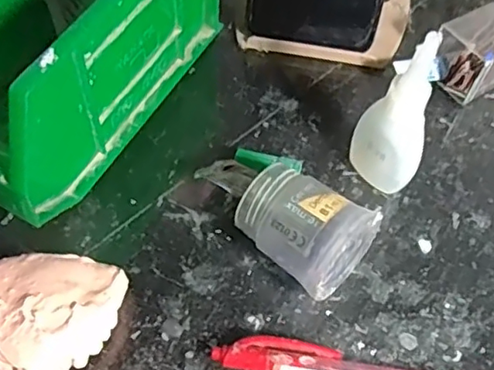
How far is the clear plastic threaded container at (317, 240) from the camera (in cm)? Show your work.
Opposite edges: (248, 185), (358, 263)
Physical span ≈ 6.0 cm
Apparent span = √((358 - 248)² + (263 - 185)²) = 135 px
Focal length ≈ 590 px
Distance = focal length · physical span / apparent span = 590 · 6.0 / 135 = 26.2 cm
